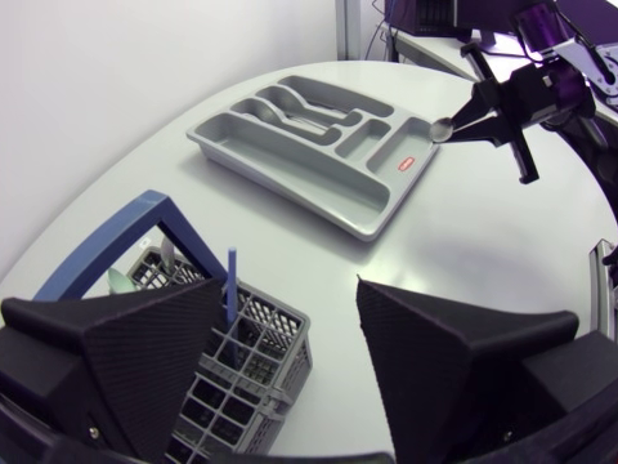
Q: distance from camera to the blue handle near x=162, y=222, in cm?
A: ~12.5 cm
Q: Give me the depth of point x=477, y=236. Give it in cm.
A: ~34.2 cm
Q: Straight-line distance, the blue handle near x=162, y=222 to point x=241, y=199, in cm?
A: ~29.4 cm
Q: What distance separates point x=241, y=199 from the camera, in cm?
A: ~41.5 cm
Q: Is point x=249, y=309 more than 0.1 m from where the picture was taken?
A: yes
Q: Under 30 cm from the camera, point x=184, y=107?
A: no
